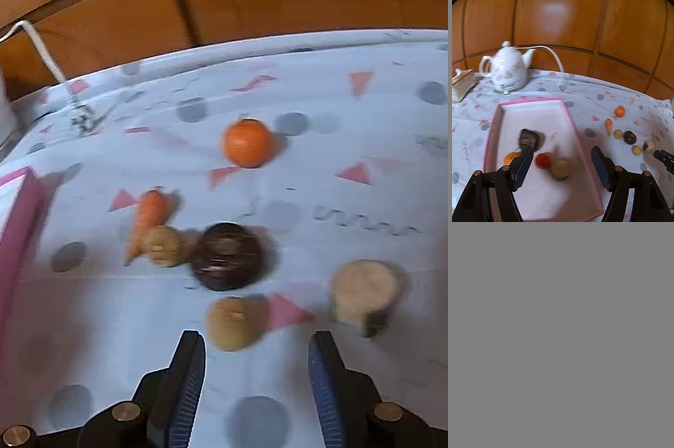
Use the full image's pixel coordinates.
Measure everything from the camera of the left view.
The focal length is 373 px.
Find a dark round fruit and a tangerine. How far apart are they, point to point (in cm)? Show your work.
Dark round fruit: at (228, 256), depth ≈ 20.4 cm
Tangerine: at (248, 142), depth ≈ 27.2 cm
Gap in the image plane ≈ 8.3 cm
Depth gap = 27.2 - 20.4 = 6.8 cm
Total distance = sqrt(gap in the image plane^2 + depth gap^2) = sqrt(8.3^2 + 6.8^2) = 10.7 cm
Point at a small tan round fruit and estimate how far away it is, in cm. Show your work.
Position in the image: (235, 323)
Opposite edges: (222, 299), (240, 349)
Size in pixels = sqrt((240 - 222)^2 + (349 - 299)^2) = 53 px
True size ≈ 2.7 cm
Distance from the camera = focal length * true size / size in pixels = 373 * 2.7 / 53 = 19.0 cm
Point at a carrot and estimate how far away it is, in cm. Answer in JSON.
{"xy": [148, 216], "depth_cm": 25.2}
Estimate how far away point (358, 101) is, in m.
0.319
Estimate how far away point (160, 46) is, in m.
0.438
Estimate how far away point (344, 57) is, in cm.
38.4
